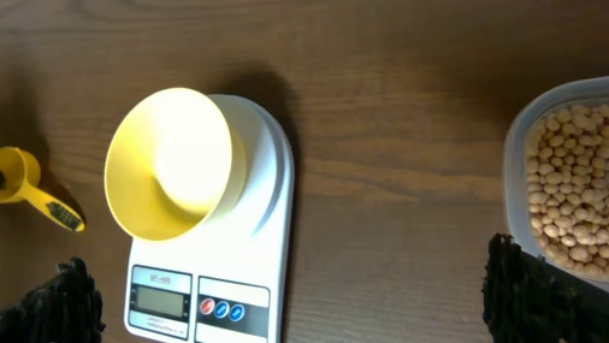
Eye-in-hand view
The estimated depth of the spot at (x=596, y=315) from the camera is 67 mm.
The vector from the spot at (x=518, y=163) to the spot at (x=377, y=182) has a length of 113 mm.
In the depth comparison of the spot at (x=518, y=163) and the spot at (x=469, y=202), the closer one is the spot at (x=518, y=163).
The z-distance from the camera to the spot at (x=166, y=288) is 340 mm.
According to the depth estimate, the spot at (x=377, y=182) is 317 mm from the camera.
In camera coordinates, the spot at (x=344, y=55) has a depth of 348 mm.
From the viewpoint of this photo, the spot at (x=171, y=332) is 335 mm away.
